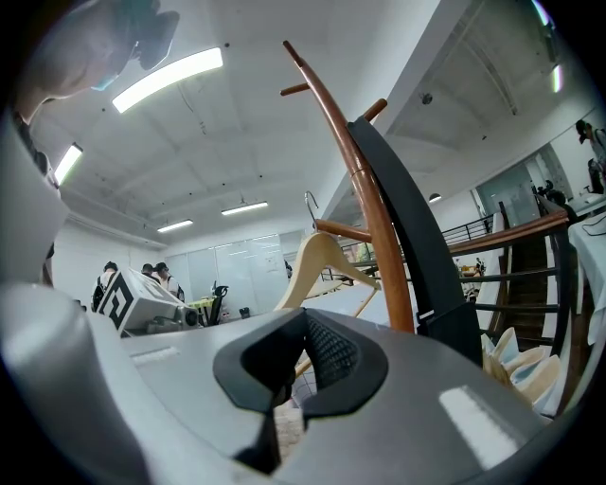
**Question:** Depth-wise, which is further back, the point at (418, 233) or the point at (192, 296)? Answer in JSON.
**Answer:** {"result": "point at (192, 296)"}

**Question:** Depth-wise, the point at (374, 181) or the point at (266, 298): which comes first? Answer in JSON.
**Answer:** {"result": "point at (374, 181)"}

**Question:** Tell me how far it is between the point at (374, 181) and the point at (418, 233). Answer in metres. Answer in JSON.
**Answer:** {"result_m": 0.09}

